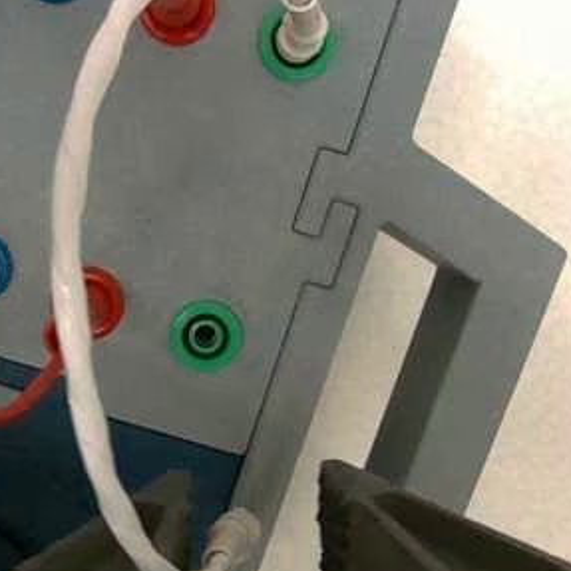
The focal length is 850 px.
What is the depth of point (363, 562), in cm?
11.3
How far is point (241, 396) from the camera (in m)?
0.167
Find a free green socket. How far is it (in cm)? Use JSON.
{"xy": [207, 337], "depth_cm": 16.4}
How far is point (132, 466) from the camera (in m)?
0.170
